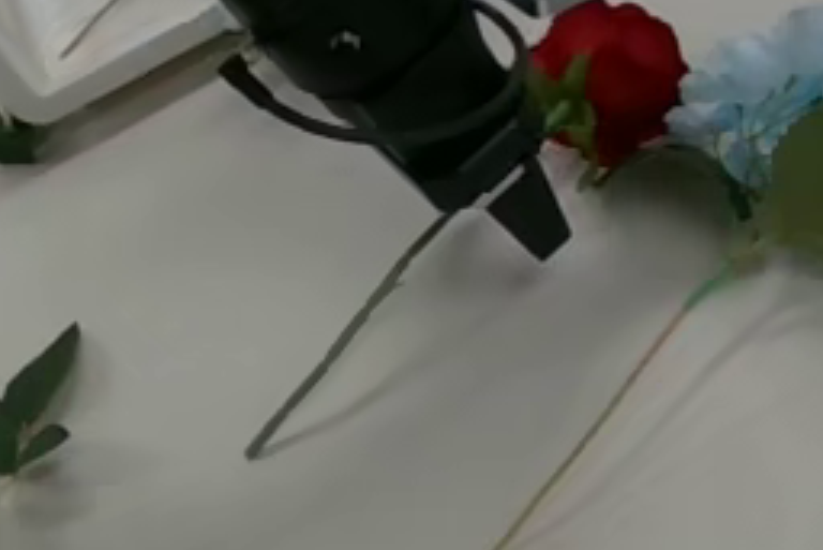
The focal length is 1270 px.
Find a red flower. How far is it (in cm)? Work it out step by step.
Location: (609, 82)
Edges: (564, 144), (647, 14)
Size in the image = sqrt((647 - 564)^2 + (144 - 14)^2) = 154 px
Actual size: about 7.9 cm
Depth = focal length * actual size / size in the image = 1270 * 7.9 / 154 = 65.1 cm
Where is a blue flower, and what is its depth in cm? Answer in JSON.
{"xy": [737, 104], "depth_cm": 59.9}
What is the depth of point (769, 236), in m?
0.568
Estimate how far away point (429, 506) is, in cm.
57.8
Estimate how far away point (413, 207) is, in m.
0.708
